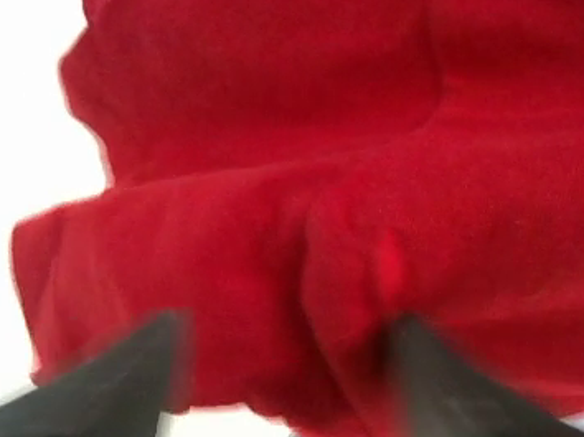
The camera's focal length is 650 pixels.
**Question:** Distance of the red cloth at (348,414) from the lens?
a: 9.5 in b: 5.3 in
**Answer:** b

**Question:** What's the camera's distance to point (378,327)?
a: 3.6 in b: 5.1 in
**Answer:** b

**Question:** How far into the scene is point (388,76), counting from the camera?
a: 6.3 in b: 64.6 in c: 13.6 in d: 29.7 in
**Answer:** a

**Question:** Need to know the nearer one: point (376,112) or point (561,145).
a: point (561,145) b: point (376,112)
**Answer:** a

